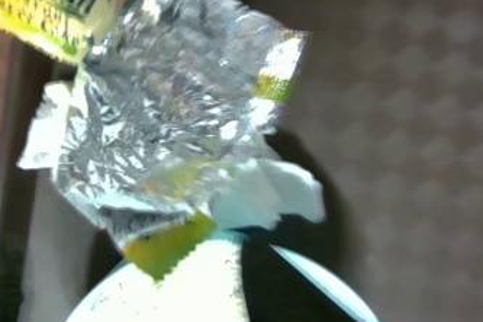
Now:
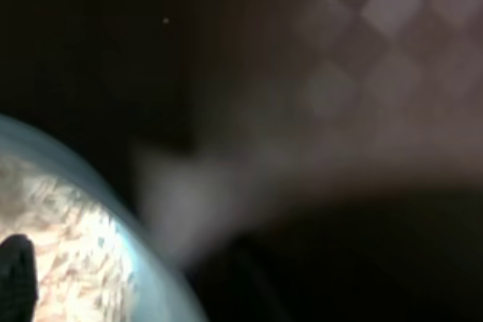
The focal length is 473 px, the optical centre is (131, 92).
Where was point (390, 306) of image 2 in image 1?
out of view
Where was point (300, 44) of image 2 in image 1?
[438, 299]
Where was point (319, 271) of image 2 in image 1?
out of view
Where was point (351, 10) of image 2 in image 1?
[471, 290]
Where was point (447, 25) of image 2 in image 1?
out of view
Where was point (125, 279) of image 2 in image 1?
out of view
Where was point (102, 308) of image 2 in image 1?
out of view
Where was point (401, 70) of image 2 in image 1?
out of view
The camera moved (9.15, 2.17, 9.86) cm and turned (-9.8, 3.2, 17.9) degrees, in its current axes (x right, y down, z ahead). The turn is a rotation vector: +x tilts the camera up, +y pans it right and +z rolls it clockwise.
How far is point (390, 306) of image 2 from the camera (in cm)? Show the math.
Same point in image 1: out of view, so can't triangulate
Estimated depth ≈ 12.7 cm
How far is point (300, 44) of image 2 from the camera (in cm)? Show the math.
Same point in image 1: (438, 299)
Lens distortion: too large to triangulate
Estimated depth ≈ 11.0 cm
